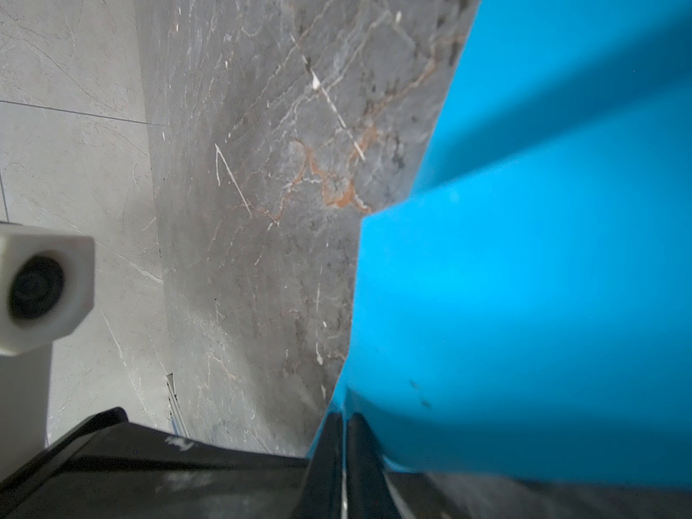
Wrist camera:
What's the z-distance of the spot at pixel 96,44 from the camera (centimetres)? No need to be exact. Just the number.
46
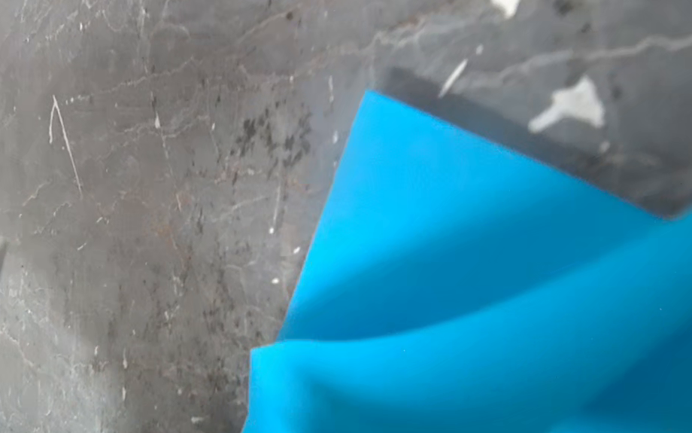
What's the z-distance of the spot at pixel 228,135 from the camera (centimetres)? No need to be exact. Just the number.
15
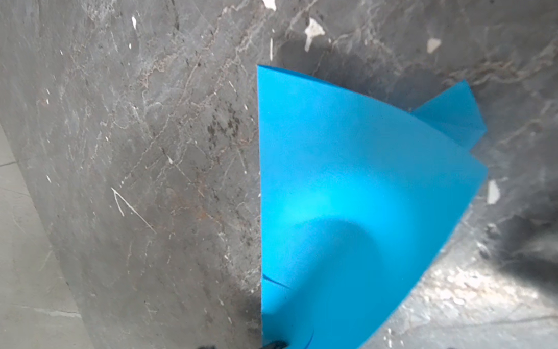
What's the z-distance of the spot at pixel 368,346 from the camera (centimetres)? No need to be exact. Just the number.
15
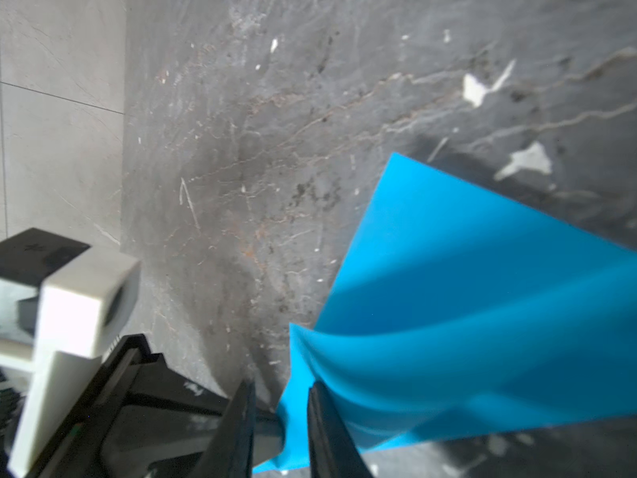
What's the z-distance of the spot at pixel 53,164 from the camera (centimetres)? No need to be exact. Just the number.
46
